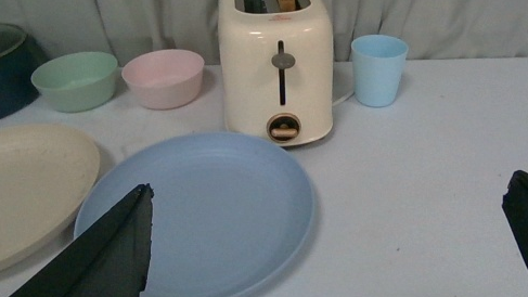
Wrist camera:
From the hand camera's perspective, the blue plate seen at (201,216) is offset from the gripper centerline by 26.0 cm down.
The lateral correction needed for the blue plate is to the left.
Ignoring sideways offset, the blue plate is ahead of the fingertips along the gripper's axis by 23.8 cm.
